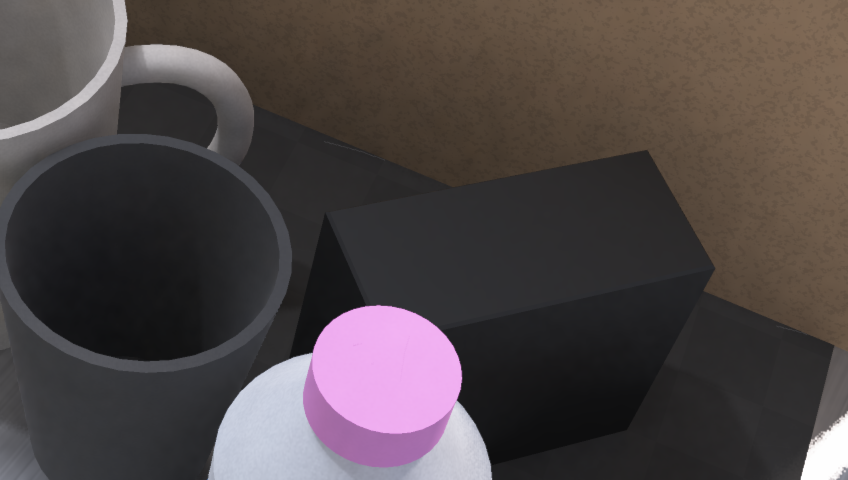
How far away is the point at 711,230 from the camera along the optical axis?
0.53 m

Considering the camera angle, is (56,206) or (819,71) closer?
(56,206)

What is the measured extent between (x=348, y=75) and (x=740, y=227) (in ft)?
0.41

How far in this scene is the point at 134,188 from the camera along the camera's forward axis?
17.37 inches

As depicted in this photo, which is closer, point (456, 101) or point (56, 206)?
point (56, 206)

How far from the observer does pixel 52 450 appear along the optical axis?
44.3 cm

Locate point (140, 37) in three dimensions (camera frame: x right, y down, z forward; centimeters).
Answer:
(-8.8, -6.3, 55.1)

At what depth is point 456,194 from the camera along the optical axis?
44.3cm

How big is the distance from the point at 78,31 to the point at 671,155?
0.17 m

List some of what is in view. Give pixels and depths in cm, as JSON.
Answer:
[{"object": "box", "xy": [527, 291], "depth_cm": 42.9}]

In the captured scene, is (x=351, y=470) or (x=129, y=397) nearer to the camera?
(x=351, y=470)

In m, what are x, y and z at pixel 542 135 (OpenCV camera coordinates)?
(0.035, -0.031, 0.521)

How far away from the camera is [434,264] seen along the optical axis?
428mm

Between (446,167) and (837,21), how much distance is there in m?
0.14

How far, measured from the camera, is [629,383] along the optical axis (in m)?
0.48

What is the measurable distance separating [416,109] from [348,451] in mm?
202

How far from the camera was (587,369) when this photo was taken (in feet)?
1.53

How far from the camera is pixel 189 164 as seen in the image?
0.43m
